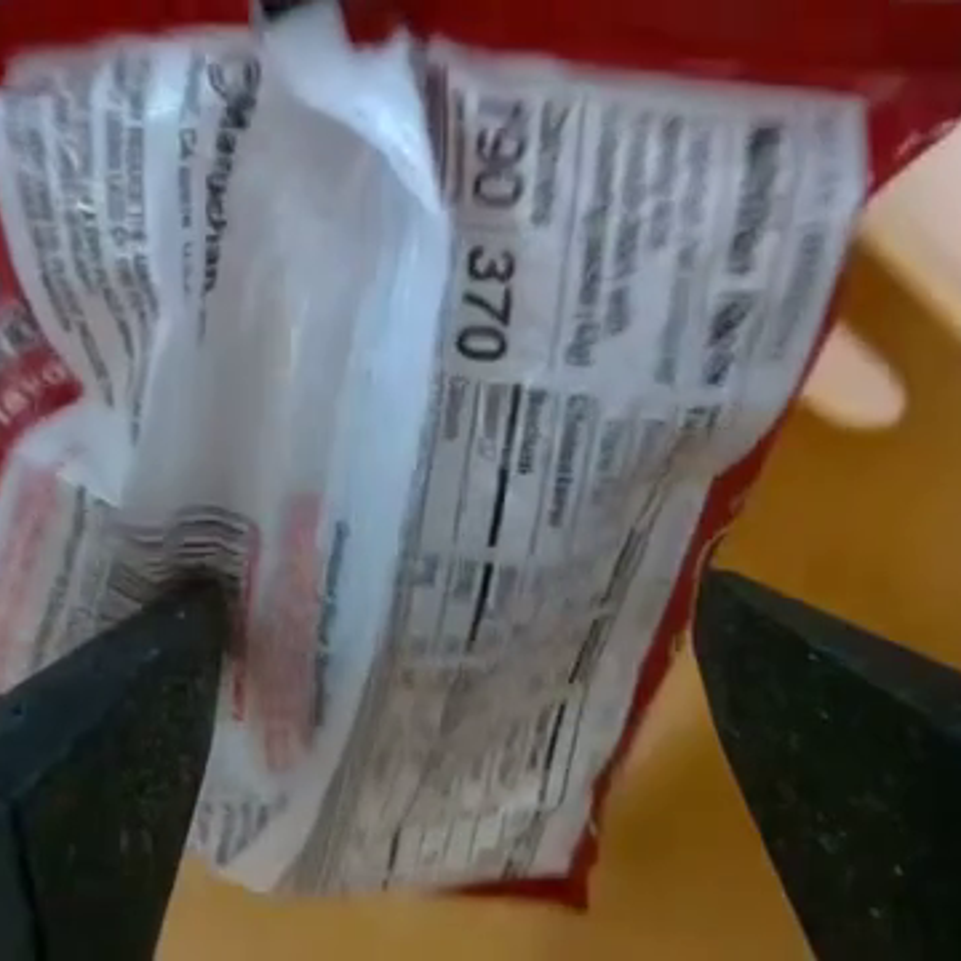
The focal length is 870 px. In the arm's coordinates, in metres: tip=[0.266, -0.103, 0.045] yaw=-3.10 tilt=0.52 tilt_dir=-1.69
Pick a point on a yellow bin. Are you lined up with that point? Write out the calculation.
Yellow bin: at (943, 521)
Going straight down, the gripper lands at: (457, 625)
Gap right in the picture: about 0.065 m
Gap up in the picture: about 0.013 m
Picture right, in the arm's axes = (cos(yaw), sin(yaw)) = (cos(-3.10), sin(-3.10)) = (-0.999, -0.042)
Picture up, in the arm's axes = (-sin(yaw), cos(yaw)) = (0.042, -0.999)
Move = gap right * picture right + gap up * picture up = 0.065 * (-0.999, -0.042) + 0.013 * (0.042, -0.999) = (-0.064, -0.016) m
Target = tip + move = (0.266, -0.103) + (-0.064, -0.016) = (0.202, -0.119) m
Distance to move = sqrt((-0.064)^2 + (-0.016)^2) = 0.066 m
Lined up (within 0.02 m)? 0.066 >= 0.02, so no
